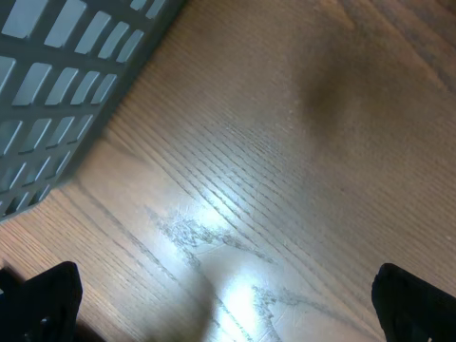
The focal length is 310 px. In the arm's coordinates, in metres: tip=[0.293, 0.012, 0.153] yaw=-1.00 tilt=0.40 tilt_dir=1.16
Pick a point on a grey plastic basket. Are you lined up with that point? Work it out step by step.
Grey plastic basket: pixel (30, 63)
Where the gripper would land: (269, 187)
Gap right in the picture ~ -0.104 m
Gap up in the picture ~ 0.077 m
Picture right, in the arm's axes = (cos(yaw), sin(yaw)) = (cos(-1.00), sin(-1.00)) = (0.540, -0.841)
Picture up, in the arm's axes = (-sin(yaw), cos(yaw)) = (0.841, 0.540)
Move = gap right * picture right + gap up * picture up = -0.104 * (0.540, -0.841) + 0.077 * (0.841, 0.540) = (0.009, 0.129) m
Goal = tip + move = (0.293, 0.012) + (0.009, 0.129) = (0.302, 0.141) m
Length of the move = sqrt(0.009**2 + 0.129**2) = 0.129 m
Lined up (within 0.02 m)? 0.129 >= 0.02, so no
